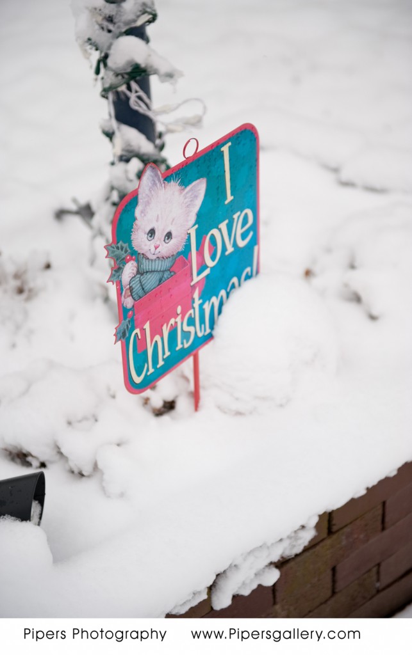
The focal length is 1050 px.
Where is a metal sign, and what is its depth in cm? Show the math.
Location: (184, 253)
Endpoints: (129, 389), (241, 126)
Span in pixels = √((241 - 129)² + (389 - 126)²) = 286 px
Actual span ≈ 42.0 cm
Depth = focal length · actual span / span in pixels = 1050 · 42.0 / 286 = 154.2 cm
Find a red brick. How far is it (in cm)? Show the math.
Location: (326, 554)
Endpoints: (276, 591), (381, 515)
Span in pixels = √((381 - 276)² + (591 - 515)²) = 130 px
Actual span ≈ 19.9 cm
Depth = focal length · actual span / span in pixels = 1050 · 19.9 / 130 = 160.7 cm
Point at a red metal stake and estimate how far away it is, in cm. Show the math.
Location: (196, 380)
Endpoints: (195, 352), (197, 410)
Span in pixels = √((197 - 195)² + (410 - 352)²) = 58 px
Actual span ≈ 9.1 cm
Depth = focal length · actual span / span in pixels = 1050 · 9.1 / 58 = 164.7 cm
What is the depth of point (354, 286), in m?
1.85
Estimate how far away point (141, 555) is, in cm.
143.7
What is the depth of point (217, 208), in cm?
157.8
